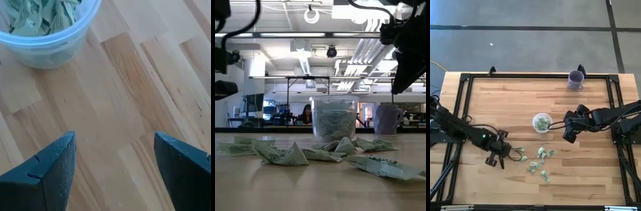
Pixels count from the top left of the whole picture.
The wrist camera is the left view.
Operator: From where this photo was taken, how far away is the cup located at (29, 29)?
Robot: Roughly 14.4 centimetres
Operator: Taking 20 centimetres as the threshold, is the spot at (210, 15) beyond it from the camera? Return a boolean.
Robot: True
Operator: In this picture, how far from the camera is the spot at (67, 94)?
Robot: Roughly 20.8 centimetres
